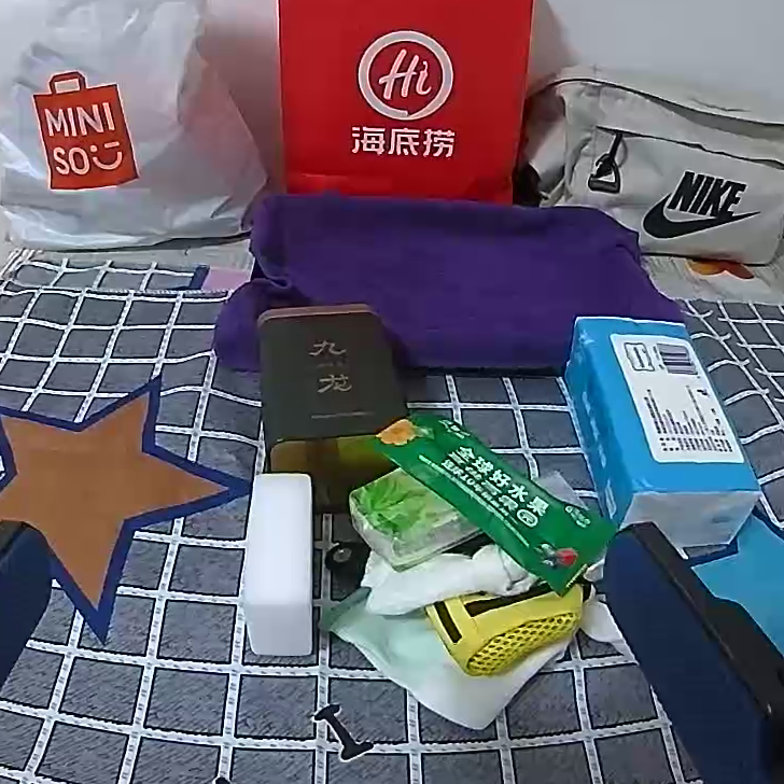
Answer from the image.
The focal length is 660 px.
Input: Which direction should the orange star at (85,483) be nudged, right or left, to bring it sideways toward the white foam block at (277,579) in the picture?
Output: Right.
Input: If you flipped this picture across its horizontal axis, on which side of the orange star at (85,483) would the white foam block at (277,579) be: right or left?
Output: Right.
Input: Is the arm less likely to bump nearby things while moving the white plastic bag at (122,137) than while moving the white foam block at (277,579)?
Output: No.
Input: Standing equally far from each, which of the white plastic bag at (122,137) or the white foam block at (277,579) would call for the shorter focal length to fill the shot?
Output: The white plastic bag.
